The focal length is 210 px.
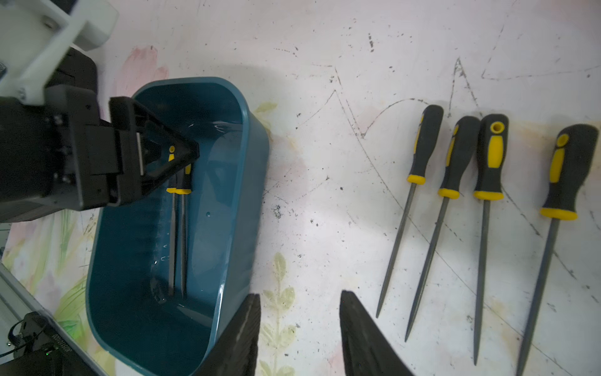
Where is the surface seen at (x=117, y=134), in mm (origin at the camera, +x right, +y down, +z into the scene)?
(-122, -31, 142)

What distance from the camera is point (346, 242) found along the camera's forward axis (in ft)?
0.65

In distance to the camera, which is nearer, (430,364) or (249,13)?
(430,364)

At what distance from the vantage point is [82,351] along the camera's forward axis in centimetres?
30.1

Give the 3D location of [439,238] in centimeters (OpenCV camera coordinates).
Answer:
(11.8, 4.3, 17.6)

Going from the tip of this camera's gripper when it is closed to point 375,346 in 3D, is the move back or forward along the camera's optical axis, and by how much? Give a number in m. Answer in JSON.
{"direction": "back", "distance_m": 0.031}

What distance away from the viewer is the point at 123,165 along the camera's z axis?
0.14 meters

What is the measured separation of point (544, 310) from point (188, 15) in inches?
19.07

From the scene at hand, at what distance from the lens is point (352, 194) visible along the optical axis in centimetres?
20.2

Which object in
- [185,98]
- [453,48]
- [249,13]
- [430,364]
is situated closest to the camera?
[430,364]

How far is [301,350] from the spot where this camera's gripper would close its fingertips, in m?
0.14

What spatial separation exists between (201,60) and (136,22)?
172 millimetres

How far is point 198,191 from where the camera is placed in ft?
0.85

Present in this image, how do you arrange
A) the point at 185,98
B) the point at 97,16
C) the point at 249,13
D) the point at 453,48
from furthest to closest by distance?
the point at 249,13 > the point at 185,98 > the point at 453,48 > the point at 97,16

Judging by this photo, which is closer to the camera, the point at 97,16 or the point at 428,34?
the point at 97,16

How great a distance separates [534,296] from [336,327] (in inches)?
5.84

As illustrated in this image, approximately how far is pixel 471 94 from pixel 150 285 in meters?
0.39

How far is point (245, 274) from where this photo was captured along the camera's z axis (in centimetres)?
20.5

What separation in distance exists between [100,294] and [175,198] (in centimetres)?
11.3

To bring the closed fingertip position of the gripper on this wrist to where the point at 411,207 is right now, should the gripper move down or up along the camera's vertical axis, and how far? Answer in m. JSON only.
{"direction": "up", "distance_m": 0.031}

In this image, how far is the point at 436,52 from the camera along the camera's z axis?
192 millimetres

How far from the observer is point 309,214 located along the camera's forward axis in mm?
214

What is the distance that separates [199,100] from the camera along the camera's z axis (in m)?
0.23

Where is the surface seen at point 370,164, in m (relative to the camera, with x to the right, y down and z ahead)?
(0.069, -0.017, 0.200)

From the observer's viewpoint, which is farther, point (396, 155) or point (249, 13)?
point (249, 13)

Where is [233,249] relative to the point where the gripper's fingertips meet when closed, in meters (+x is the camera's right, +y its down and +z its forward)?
(-0.051, -0.003, 0.069)

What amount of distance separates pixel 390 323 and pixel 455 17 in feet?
0.85
